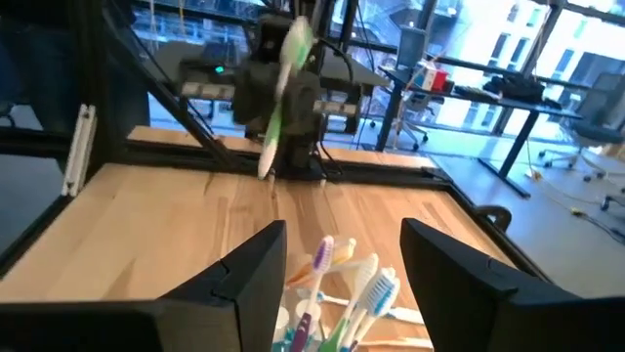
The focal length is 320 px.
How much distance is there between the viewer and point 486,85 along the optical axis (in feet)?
8.837

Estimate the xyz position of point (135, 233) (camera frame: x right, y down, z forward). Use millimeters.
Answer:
(-258, 80, 440)

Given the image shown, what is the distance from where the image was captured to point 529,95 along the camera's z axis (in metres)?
2.656

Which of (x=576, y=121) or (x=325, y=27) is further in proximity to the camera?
(x=576, y=121)

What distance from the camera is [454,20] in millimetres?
3557

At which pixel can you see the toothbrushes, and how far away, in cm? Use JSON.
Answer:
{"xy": [362, 275], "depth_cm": 25.3}

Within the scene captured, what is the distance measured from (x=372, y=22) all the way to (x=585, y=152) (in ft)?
9.898

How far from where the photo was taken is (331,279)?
440mm

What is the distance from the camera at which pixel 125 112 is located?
23.51 inches

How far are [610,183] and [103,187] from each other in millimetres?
4676

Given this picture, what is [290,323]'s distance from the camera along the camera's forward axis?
0.271 metres

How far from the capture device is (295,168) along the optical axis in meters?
0.660

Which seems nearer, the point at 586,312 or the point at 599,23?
the point at 586,312

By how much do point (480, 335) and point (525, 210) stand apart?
10.264ft

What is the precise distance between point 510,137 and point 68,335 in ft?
15.614

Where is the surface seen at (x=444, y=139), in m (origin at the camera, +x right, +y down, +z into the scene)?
(1.517, -0.439, 3.795)

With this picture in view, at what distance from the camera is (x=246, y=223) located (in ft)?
1.662

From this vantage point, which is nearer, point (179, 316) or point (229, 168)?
point (179, 316)
